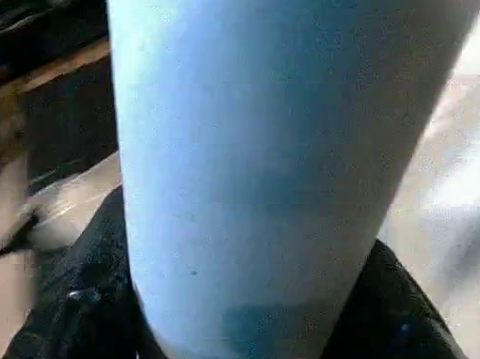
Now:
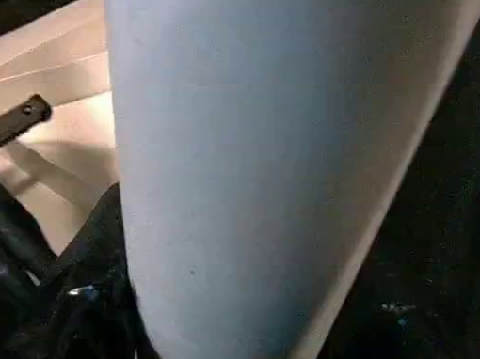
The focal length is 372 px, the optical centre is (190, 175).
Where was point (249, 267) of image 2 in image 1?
moved
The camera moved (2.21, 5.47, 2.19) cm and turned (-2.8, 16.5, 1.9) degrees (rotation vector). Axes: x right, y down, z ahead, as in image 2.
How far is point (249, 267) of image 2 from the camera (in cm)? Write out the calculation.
Match in image 1: it moved, so can't triangulate
Depth by eye ≈ 5.5 cm
